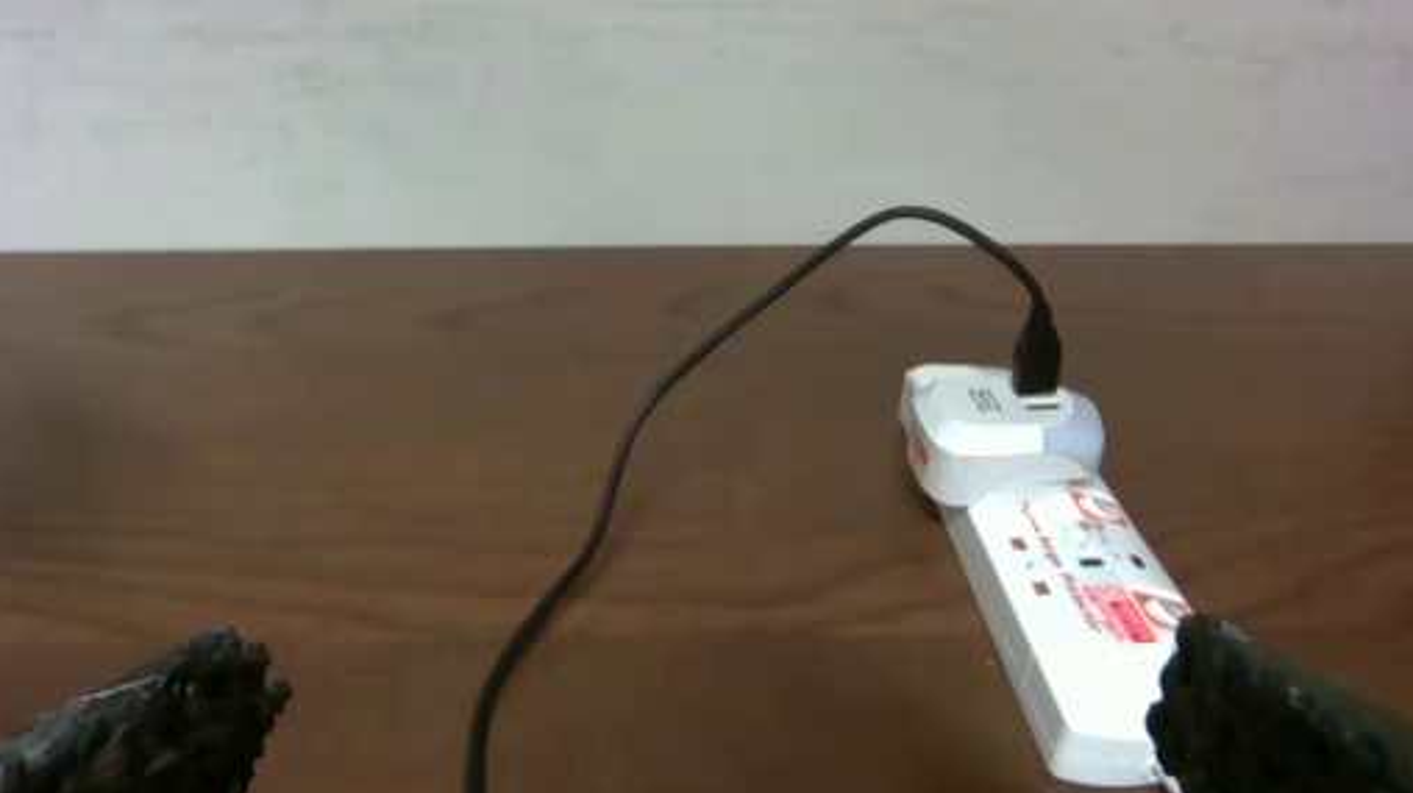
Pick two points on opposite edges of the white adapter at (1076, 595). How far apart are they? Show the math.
Real size ≈ 15.6 cm
Edges: (973, 368), (1152, 761)
Size in pixels = √((1152 - 973)² + (761 - 368)²) = 432 px
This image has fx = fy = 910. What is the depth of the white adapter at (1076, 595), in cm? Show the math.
Distance from the camera = focal length × real size / size in pixels = 910 × 15.6 / 432 = 32.9 cm
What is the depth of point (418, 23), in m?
0.537
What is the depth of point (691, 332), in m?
0.506
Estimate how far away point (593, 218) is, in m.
0.605
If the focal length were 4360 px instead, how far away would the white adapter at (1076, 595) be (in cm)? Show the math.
Distance from the camera = focal length × real size / size in pixels = 4360 × 15.6 / 432 = 157.4 cm
